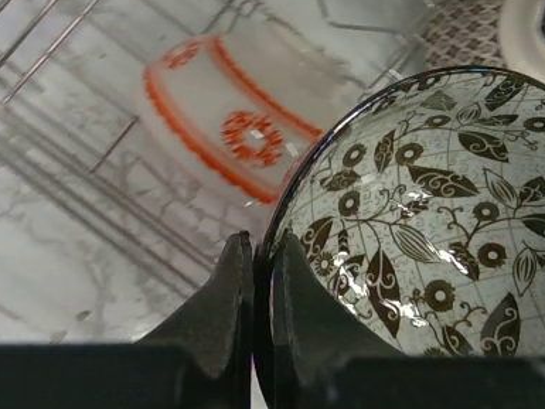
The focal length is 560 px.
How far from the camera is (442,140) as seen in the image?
173 millimetres

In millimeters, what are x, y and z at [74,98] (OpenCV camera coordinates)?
(-122, -66, 339)

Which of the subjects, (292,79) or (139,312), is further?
(139,312)

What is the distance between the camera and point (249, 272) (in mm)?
115

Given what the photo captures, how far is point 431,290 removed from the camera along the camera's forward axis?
192 millimetres

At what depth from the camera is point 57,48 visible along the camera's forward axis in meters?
0.34

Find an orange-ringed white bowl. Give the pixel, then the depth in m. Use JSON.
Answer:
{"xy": [222, 125], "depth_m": 0.222}

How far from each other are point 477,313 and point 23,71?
29.1 centimetres

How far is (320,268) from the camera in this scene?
177mm

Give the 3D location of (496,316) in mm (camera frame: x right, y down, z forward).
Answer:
(75, 38, 188)

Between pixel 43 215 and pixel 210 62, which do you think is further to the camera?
pixel 43 215

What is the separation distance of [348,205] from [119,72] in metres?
0.22

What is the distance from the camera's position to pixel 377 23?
0.37 meters

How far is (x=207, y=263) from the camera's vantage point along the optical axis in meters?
0.35

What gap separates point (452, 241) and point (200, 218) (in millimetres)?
189

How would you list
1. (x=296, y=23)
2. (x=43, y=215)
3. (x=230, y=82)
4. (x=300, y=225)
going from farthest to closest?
(x=296, y=23) → (x=43, y=215) → (x=230, y=82) → (x=300, y=225)

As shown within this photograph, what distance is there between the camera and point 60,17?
1.113 ft

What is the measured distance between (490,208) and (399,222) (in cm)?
3.0
